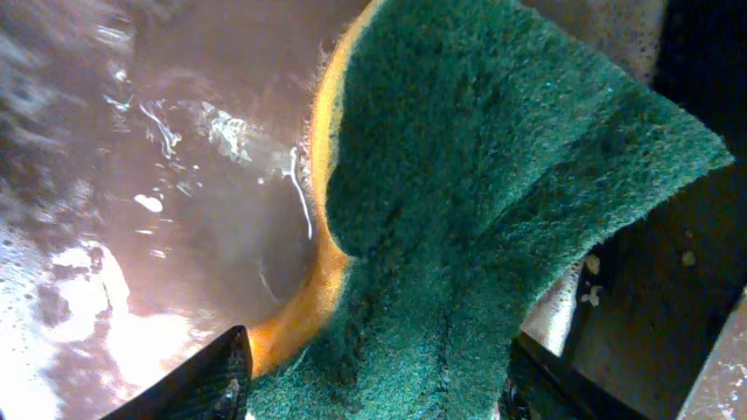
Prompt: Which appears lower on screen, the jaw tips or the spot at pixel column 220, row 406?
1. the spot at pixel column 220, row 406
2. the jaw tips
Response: 1. the spot at pixel column 220, row 406

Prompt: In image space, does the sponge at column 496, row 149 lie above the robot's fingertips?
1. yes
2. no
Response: 1. yes

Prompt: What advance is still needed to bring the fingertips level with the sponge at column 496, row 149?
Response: 13 mm

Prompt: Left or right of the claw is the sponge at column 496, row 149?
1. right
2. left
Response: 1. right

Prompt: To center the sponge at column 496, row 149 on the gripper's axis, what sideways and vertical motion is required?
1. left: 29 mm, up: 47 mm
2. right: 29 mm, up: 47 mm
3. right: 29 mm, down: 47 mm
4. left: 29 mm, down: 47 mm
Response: 2. right: 29 mm, up: 47 mm

